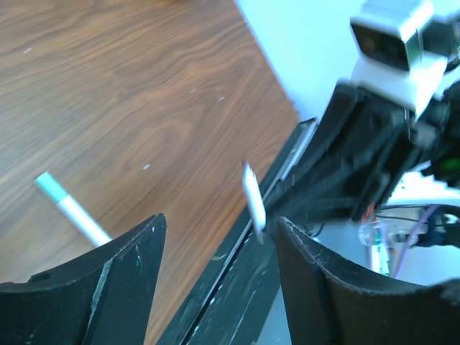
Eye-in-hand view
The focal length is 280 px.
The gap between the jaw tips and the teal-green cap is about 21.8 cm.
